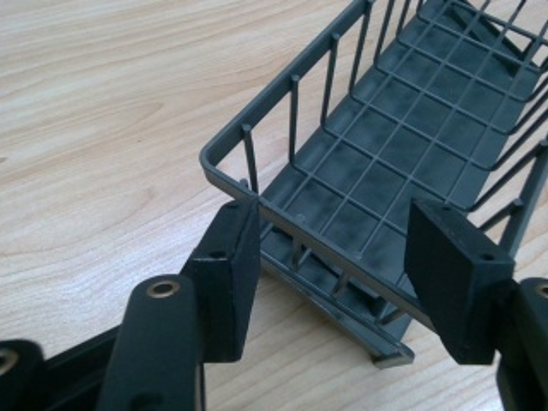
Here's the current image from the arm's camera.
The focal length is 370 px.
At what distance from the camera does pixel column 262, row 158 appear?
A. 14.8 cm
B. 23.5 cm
B
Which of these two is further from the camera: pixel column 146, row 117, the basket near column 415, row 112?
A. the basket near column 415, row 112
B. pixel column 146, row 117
B
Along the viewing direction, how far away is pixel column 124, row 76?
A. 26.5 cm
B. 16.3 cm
A
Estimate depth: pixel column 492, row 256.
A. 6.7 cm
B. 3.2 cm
A
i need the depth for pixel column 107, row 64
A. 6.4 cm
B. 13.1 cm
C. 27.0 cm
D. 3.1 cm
C
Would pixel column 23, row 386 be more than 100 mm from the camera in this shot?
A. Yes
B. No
B
